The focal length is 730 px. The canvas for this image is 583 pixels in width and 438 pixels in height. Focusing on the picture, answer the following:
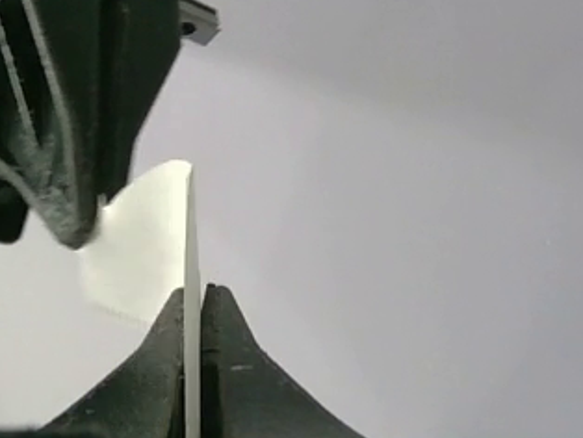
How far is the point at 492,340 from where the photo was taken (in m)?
0.769

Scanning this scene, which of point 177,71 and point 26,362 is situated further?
point 177,71

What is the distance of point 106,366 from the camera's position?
2.845 ft

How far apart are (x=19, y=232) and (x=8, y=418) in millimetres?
673

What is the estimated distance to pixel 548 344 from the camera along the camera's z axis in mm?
756

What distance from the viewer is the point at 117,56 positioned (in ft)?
0.637

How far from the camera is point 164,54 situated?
0.678 feet

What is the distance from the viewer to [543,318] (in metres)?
0.764

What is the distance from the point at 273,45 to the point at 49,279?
41.7 cm

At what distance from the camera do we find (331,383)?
0.797 metres

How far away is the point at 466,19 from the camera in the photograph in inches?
34.17

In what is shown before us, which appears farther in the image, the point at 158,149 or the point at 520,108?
the point at 158,149

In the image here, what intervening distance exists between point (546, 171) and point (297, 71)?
12.27 inches

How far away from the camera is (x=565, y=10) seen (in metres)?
0.841

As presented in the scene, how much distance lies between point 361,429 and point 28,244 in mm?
489

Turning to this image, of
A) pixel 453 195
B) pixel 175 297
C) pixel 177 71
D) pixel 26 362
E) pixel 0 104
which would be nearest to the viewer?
pixel 175 297

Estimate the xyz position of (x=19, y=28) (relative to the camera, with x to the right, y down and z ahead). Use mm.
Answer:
(-77, -54, 198)

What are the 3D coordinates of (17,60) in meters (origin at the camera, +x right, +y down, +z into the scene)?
(-0.077, -0.045, 0.199)

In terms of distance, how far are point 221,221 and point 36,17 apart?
702mm

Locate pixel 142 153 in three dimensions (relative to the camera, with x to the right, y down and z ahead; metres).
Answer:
(-0.195, -0.086, 0.936)

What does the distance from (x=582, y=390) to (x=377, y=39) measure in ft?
1.470

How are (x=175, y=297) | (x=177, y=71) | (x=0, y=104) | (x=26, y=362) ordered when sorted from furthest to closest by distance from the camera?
1. (x=177, y=71)
2. (x=26, y=362)
3. (x=0, y=104)
4. (x=175, y=297)
